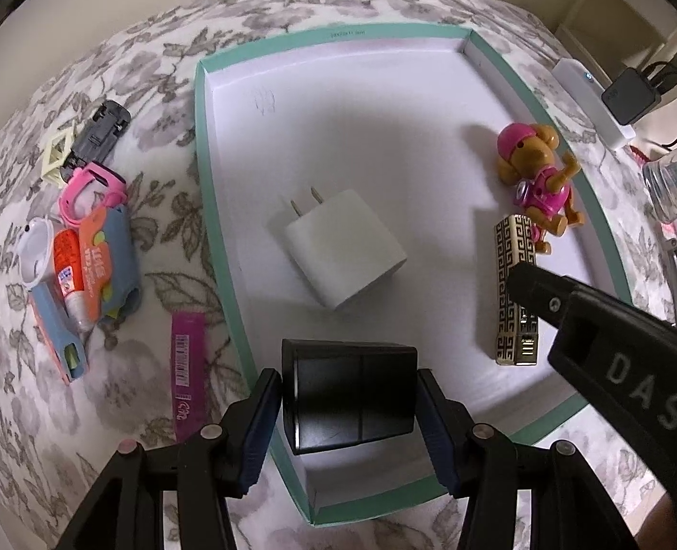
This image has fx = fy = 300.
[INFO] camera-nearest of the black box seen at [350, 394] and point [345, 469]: The black box seen at [350, 394]
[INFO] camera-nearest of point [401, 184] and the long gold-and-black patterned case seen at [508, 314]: The long gold-and-black patterned case seen at [508, 314]
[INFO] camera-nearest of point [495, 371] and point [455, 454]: Point [455, 454]
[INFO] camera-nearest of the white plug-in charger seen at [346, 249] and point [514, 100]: The white plug-in charger seen at [346, 249]
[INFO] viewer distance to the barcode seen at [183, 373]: 13 cm
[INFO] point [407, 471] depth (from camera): 12 cm
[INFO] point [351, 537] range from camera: 11 cm
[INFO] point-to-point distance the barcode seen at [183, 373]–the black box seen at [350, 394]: 9 cm
